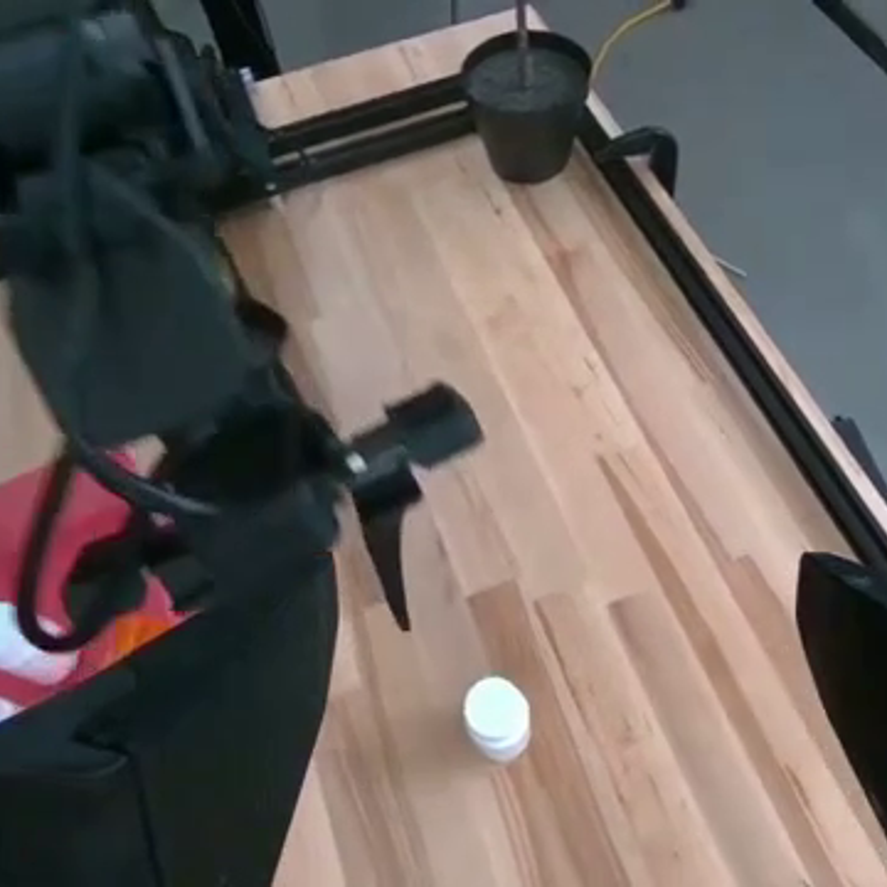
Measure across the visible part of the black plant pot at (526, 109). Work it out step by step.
True size ≈ 10.0 cm
Edges: (471, 108), (582, 108)
Size in pixels = 582 - 471 = 111 px
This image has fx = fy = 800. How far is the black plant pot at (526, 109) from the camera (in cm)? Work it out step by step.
Distance = focal length * true size / size in pixels = 800 * 10.0 / 111 = 72.1 cm
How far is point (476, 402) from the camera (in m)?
0.667
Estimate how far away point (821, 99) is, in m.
2.115
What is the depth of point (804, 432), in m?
0.621
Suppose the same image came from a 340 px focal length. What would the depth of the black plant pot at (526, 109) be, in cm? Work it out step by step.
Distance = focal length * true size / size in pixels = 340 * 10.0 / 111 = 30.6 cm
